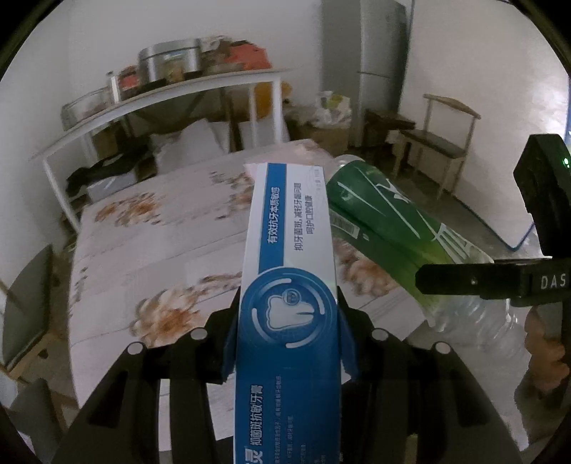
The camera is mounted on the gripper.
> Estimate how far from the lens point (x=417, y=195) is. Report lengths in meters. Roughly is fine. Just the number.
1.30
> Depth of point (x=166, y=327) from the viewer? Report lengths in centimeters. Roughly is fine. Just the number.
22
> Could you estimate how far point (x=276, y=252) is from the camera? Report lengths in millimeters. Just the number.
110
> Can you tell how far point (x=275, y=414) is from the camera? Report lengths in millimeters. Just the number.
68
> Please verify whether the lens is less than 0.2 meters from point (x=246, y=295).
yes
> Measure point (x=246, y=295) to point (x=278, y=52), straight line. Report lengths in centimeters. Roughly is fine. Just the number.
216
